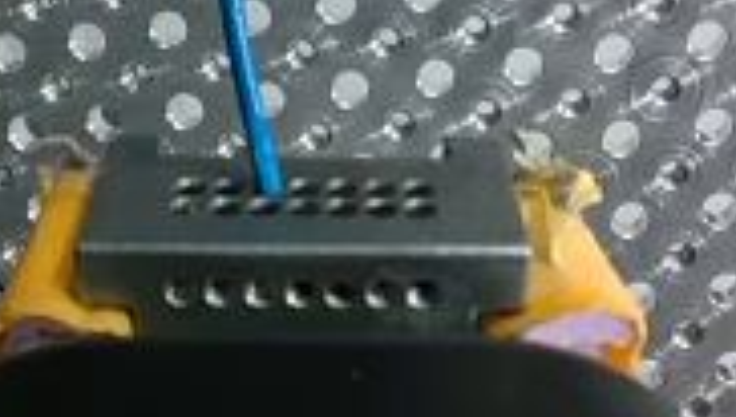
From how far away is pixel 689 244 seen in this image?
0.286m

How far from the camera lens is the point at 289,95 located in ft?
0.920

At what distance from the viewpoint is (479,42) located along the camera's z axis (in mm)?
272

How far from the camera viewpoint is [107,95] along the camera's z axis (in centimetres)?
28.4

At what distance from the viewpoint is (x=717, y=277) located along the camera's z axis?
0.289 meters

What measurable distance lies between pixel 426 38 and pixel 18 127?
101 mm

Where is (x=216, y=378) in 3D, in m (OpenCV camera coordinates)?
(-0.011, 0.012, 0.085)

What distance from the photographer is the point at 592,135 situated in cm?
27.9

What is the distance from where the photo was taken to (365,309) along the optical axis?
12.4 cm

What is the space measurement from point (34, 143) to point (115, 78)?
2.7 centimetres

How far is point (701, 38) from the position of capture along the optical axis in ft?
0.883

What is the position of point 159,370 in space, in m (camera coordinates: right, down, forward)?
(-0.015, 0.011, 0.085)

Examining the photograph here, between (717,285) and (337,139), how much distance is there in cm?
9.5

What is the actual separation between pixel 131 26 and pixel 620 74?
4.42 inches

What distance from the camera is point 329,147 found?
0.284 metres

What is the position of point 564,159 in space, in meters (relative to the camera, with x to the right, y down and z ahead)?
(0.045, -0.011, 0.281)
